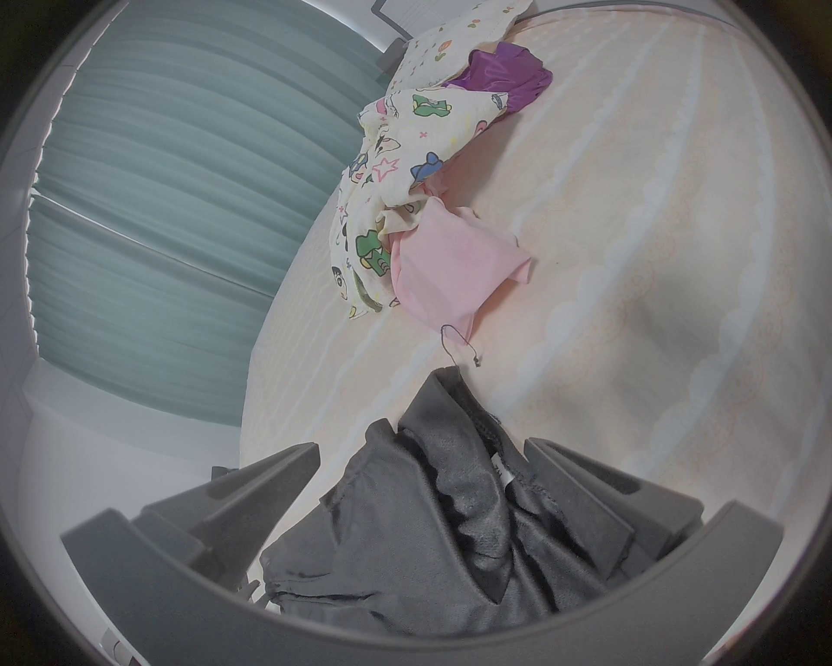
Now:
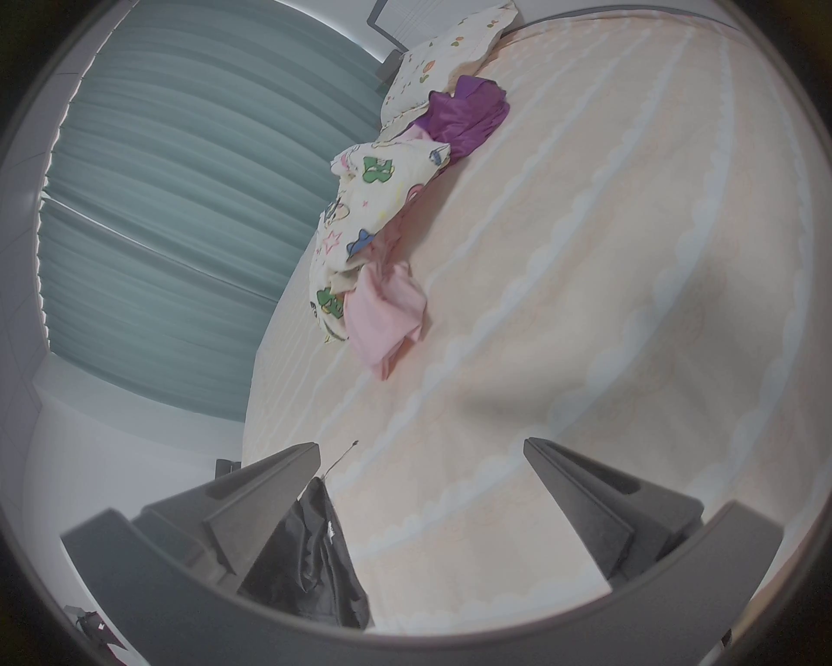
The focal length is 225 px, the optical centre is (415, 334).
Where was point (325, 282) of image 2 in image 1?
[370, 223]
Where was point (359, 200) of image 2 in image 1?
[413, 133]
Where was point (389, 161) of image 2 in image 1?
[442, 101]
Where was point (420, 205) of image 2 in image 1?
[468, 157]
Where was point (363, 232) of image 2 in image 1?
[431, 155]
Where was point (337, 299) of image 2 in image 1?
[382, 249]
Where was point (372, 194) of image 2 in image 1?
[431, 126]
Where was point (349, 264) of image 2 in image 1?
[410, 195]
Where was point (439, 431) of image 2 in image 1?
[585, 394]
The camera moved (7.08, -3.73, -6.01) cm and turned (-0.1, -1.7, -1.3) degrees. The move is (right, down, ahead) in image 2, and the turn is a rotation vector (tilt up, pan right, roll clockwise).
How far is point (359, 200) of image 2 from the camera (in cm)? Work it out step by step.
Same point in image 1: (413, 133)
Lens distortion: too large to triangulate
Depth by eye ≈ 22.3 cm
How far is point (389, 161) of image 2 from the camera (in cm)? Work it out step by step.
Same point in image 1: (442, 101)
Lens distortion: too large to triangulate
Depth by eye ≈ 21.8 cm
